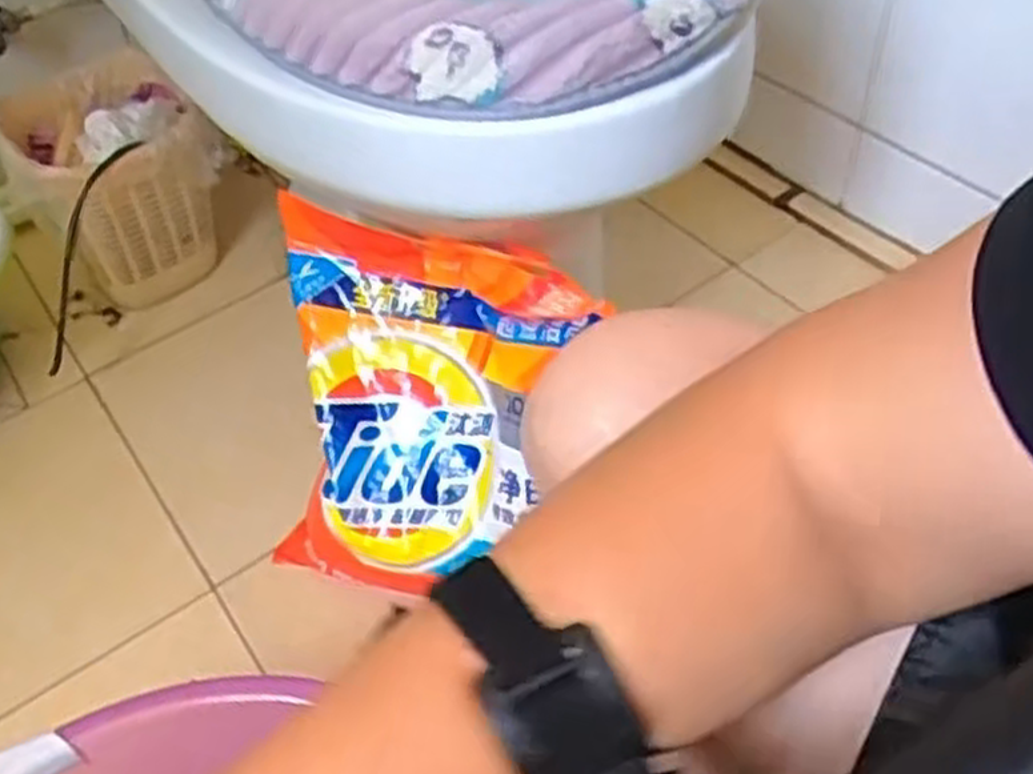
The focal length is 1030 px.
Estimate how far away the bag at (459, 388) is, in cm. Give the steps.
Endpoints: (407, 233), (407, 594)
Physical size ≈ 27.0 cm
Size in pixels = 594 - 233 = 361 px
Distance from the camera = focal length · physical size / size in pixels = 1030 · 27.0 / 361 = 77.0 cm
